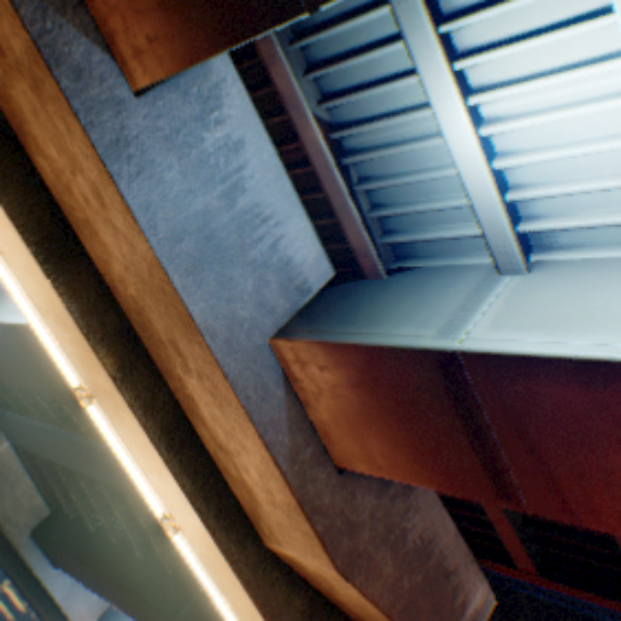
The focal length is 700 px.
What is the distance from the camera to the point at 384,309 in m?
8.11

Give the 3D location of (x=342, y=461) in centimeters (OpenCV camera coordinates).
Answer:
(34, 192, 946)

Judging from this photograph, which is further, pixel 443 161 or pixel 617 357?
pixel 443 161

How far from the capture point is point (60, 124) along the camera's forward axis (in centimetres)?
698

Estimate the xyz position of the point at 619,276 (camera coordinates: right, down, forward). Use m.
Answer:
(2.70, -0.34, 6.85)

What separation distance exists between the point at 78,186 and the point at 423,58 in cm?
386

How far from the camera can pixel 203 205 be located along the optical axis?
310 inches

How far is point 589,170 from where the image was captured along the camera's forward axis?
22.6ft

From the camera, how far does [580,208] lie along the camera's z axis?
23.5ft

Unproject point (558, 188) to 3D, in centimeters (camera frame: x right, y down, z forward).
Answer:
(227, -118, 704)

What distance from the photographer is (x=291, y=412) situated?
890cm

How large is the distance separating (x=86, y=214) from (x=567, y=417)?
17.4ft

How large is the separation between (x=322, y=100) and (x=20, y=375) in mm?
11658

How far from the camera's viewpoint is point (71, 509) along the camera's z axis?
92.3ft

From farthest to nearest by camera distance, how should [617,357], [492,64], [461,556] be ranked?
[461,556] → [492,64] → [617,357]

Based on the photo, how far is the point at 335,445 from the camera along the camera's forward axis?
30.6ft

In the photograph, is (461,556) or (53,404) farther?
(53,404)

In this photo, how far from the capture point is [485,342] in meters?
6.81

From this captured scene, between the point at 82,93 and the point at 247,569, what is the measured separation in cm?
698

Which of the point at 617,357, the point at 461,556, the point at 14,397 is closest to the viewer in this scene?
the point at 617,357

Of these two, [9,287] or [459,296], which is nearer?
[459,296]

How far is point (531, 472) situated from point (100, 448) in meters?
20.2

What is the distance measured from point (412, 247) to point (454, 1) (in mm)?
3000
